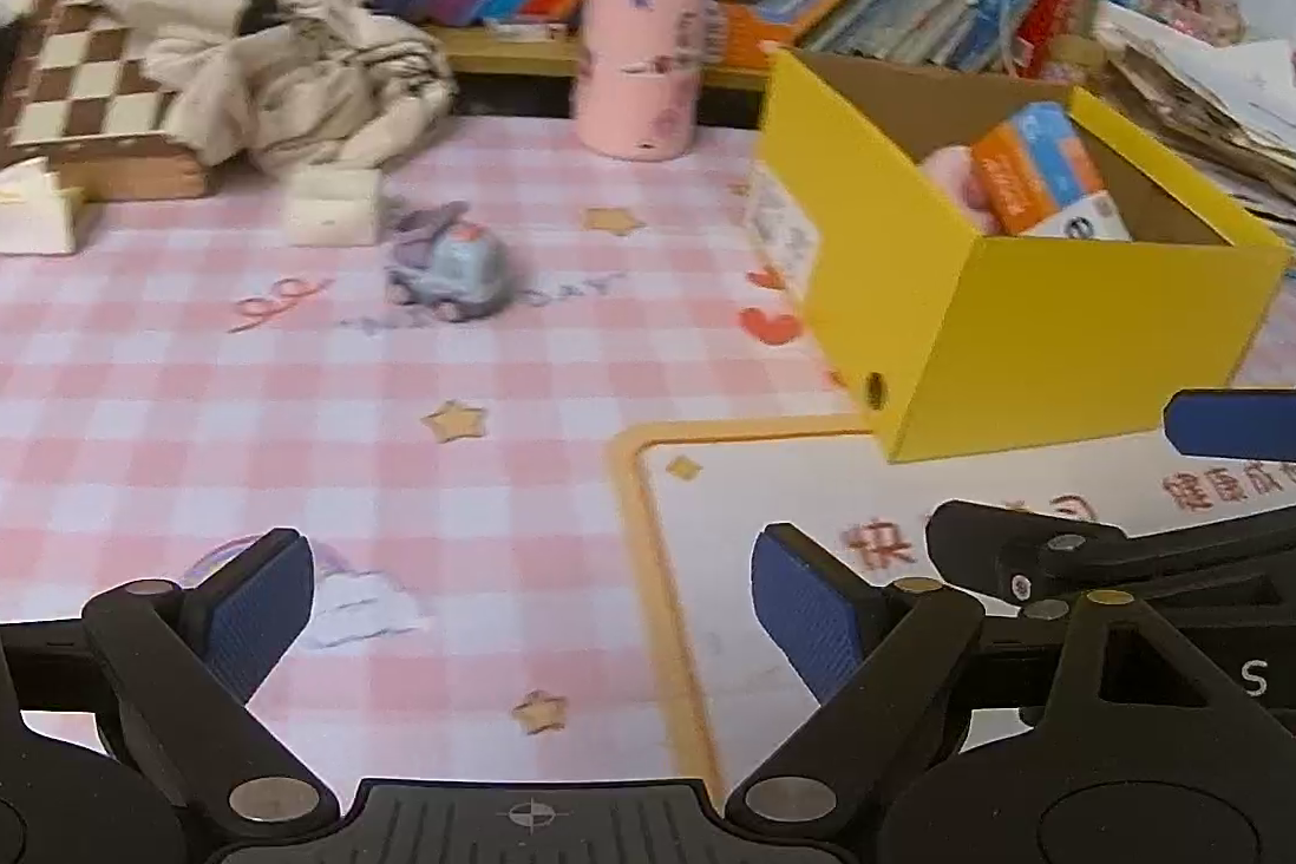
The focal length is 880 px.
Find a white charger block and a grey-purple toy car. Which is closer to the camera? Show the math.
White charger block: at (333, 209), depth ~ 47.6 cm
Grey-purple toy car: at (445, 262), depth ~ 42.8 cm
Comparison: 42.8 < 47.6
Closer to the camera: grey-purple toy car
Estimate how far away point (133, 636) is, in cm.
8.2
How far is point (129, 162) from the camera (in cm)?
49.5
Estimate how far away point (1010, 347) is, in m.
0.34
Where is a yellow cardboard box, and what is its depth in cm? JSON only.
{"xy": [969, 341], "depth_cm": 33.5}
